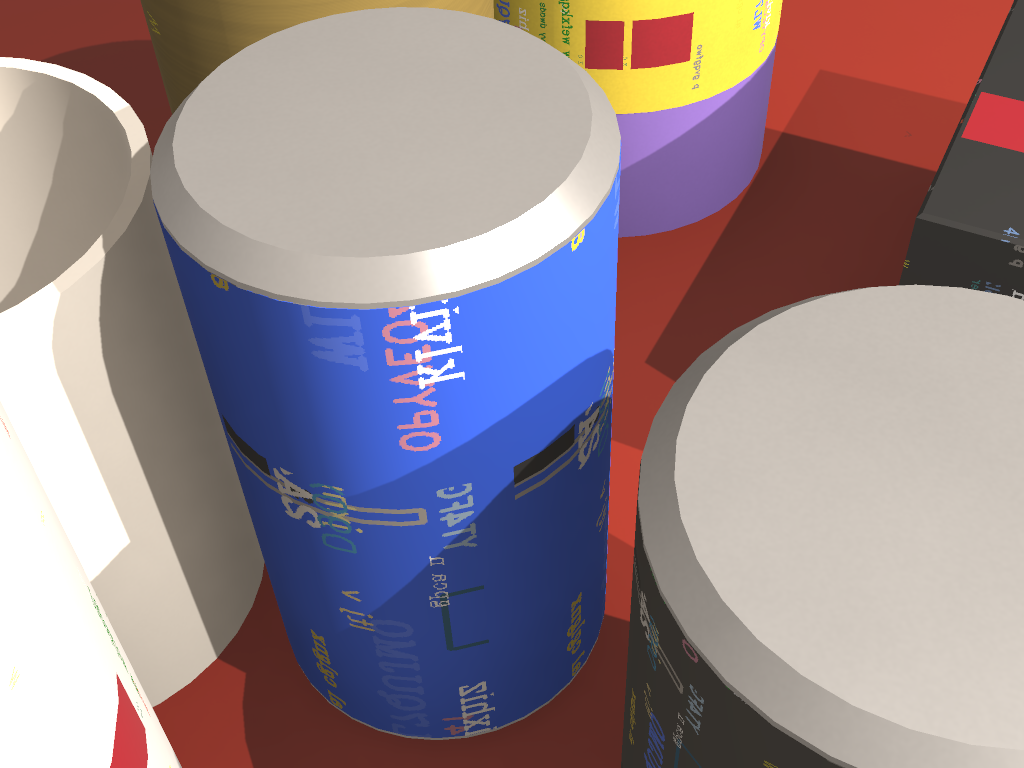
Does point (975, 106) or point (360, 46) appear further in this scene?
point (975, 106)

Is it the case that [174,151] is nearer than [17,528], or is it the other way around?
[17,528]

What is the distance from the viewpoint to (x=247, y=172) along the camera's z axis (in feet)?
0.554

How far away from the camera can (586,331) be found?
18.1 cm

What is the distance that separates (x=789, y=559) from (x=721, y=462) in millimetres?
15

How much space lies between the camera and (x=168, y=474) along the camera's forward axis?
0.221 m

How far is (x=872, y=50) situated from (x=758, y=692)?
314 millimetres

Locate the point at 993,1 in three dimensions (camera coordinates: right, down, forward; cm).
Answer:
(15.8, -12.5, 41.6)

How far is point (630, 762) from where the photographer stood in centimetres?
18.3

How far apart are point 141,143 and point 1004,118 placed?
15.9cm

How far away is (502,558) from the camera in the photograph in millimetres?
202

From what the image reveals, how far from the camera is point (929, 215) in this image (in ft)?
0.734

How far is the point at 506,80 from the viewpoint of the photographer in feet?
0.594

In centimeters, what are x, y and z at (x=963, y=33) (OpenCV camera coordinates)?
(14.4, -11.2, 40.4)

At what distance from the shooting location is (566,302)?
17.2cm

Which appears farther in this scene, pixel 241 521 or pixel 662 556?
pixel 241 521

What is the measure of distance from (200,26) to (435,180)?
0.329 feet
